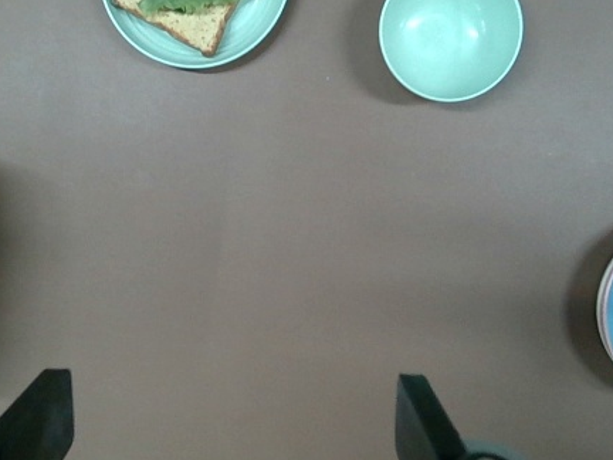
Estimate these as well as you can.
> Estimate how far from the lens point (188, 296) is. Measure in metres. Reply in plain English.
Point (188, 296) has a depth from the camera of 0.612 metres.
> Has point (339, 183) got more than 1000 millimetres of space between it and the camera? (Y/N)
N
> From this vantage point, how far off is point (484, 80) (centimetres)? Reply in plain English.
The camera is separated from point (484, 80) by 54.4 centimetres.
